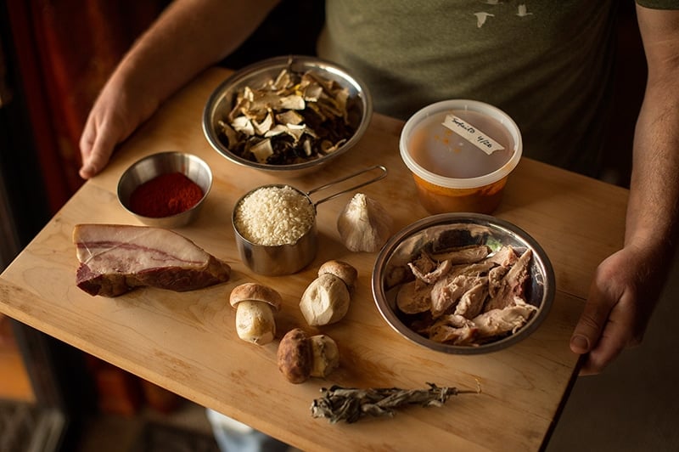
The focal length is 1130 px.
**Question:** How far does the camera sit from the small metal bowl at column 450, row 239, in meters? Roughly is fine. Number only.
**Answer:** 1.06

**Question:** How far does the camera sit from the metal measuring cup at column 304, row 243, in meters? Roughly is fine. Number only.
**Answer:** 1.05

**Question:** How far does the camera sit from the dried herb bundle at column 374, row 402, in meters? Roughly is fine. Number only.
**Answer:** 0.96

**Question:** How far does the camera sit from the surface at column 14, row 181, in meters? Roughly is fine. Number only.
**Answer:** 1.39

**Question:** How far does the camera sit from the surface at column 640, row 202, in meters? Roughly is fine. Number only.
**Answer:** 1.07

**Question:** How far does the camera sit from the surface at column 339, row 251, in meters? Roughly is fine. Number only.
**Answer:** 1.09

